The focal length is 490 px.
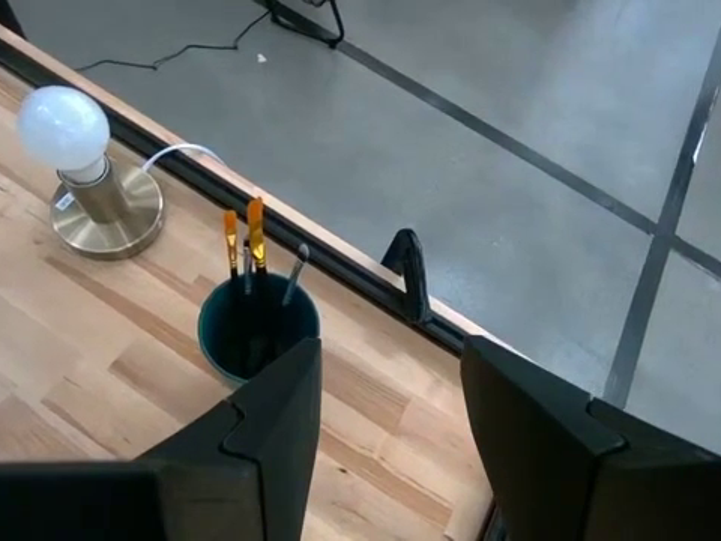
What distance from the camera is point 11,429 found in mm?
362

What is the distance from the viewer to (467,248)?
1.592 metres

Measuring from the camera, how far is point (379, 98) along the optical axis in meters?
1.811

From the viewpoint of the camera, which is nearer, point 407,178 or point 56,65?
point 56,65

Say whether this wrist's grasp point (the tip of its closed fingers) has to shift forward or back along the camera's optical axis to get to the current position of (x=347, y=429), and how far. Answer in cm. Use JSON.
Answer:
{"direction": "forward", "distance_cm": 30.7}

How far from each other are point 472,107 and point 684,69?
124.7cm

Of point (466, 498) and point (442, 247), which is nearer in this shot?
point (466, 498)

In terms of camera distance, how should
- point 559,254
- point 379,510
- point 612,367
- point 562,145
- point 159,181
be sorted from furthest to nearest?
point 562,145, point 559,254, point 612,367, point 159,181, point 379,510

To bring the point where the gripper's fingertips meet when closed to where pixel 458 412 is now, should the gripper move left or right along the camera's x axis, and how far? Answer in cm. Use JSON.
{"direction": "right", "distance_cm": 8.0}

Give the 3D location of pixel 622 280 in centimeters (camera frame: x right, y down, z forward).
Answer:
(90.0, 3.4, 167.3)

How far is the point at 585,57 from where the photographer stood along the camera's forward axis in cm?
220.6

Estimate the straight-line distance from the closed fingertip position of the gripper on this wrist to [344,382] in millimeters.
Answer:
336

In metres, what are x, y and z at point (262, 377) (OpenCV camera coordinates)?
(-0.017, 0.018, 0.082)

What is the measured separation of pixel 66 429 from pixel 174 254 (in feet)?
0.557

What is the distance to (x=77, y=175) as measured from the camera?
366 mm

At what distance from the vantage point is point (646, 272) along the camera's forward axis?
5.628 ft

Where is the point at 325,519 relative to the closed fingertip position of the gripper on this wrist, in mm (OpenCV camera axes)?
(-37, 178, 272)

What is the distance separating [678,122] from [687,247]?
68.4cm

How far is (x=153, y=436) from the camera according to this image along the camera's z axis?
38.1 centimetres

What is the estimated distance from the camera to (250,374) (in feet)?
1.114

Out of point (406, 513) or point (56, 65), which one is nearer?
point (406, 513)

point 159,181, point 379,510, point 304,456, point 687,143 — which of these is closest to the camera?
point 304,456

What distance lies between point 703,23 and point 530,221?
6.186 ft

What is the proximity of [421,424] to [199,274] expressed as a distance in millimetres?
245

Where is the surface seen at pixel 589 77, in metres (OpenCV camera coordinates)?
(1.015, -0.856, 2.153)

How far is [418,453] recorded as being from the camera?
42.0cm

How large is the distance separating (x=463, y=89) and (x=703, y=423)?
1421mm
